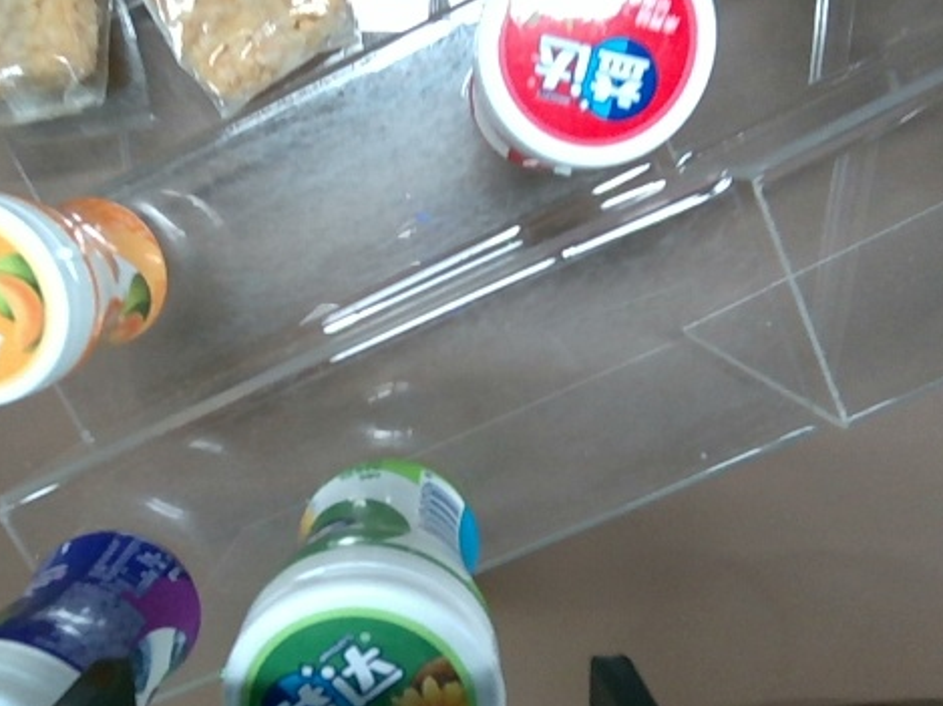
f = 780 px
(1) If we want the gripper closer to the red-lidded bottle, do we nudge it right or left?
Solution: right
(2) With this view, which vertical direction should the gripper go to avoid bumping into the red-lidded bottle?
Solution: down
